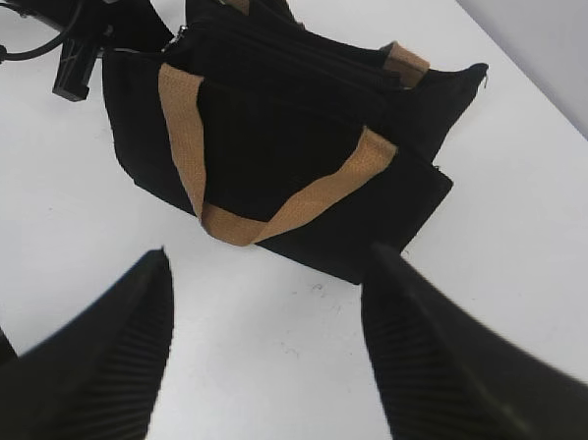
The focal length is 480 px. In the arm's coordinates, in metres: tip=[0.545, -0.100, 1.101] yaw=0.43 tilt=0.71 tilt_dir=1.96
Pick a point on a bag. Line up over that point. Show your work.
Bag: at (283, 156)
Where the gripper would land: (252, 316)
Offset right in the picture ≈ 0.018 m
Offset up in the picture ≈ 0.100 m
Picture right, in the arm's axes = (cos(yaw), sin(yaw)) = (cos(0.43), sin(0.43)) = (0.909, 0.417)
Picture up, in the arm's axes = (-sin(yaw), cos(yaw)) = (-0.417, 0.909)
Move = offset right * picture right + offset up * picture up = 0.018 * (0.909, 0.417) + 0.100 * (-0.417, 0.909) = (-0.025, 0.098) m
Target = tip + move = (0.545, -0.100) + (-0.025, 0.098) = (0.520, -0.002) m
Distance to move = sqrt((-0.025)^2 + 0.098^2) = 0.101 m
Lined up to begin with (within 0.02 m)? 0.101 >= 0.02, so no
